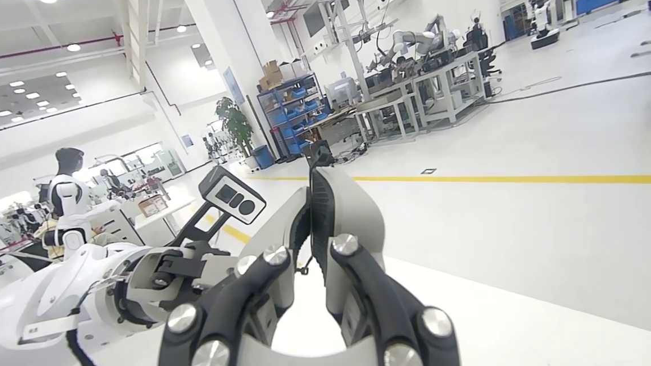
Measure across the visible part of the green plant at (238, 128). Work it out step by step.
Actual size ≈ 122.7 cm
Endpoints: (217, 101), (252, 146)
Apparent size = sqrt((252 - 217)^2 + (146 - 101)^2) = 57 px
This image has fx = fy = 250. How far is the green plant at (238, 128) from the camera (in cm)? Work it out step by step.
Distance = focal length * actual size / apparent size = 250 * 122.7 / 57 = 538.2 cm
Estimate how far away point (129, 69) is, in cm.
683.5
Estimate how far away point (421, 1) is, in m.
6.177
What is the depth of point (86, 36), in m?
6.409
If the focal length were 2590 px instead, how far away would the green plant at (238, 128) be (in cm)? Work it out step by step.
Distance = focal length * actual size / apparent size = 2590 * 122.7 / 57 = 5575.3 cm
